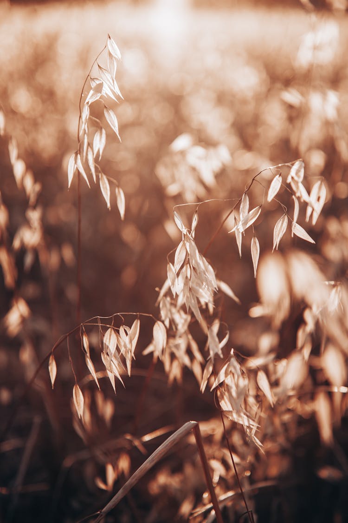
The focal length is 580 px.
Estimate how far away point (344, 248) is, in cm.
40.8
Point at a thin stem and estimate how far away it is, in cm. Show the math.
Pixel: (79, 249)
Edge pixels: (78, 172), (78, 322)
Span in the image = 322 - 172 = 150 px
Actual span ≈ 9.0 cm
Depth = focal length × actual span / span in the image = 580 × 9.0 / 150 = 34.8 cm
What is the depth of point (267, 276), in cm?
40.8
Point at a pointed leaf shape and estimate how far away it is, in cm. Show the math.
Pixel: (319, 201)
Edge pixels: (313, 225), (323, 181)
Span in the image = √((323 - 313)² + (225 - 181)²) = 45 px
Actual span ≈ 2.2 cm
Depth = focal length × actual span / span in the image = 580 × 2.2 / 45 = 28.4 cm
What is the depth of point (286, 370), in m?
0.364
